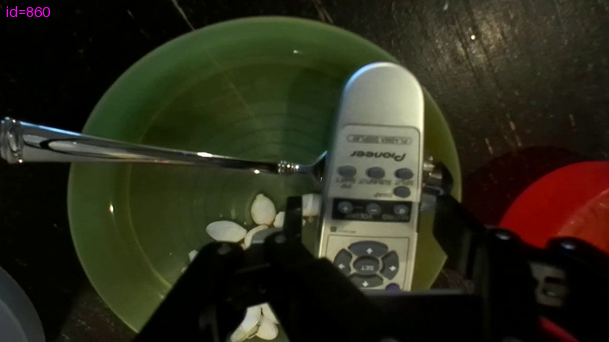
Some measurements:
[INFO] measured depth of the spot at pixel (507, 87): 18.4cm
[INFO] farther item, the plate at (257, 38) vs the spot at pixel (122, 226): the spot at pixel (122, 226)
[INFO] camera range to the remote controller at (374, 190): 14.7cm
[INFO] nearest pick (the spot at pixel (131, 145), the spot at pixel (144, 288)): the spot at pixel (131, 145)
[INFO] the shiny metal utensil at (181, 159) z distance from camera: 16.0cm
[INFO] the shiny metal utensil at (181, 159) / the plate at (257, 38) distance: 6.4cm
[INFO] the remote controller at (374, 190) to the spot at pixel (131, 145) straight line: 10.6cm
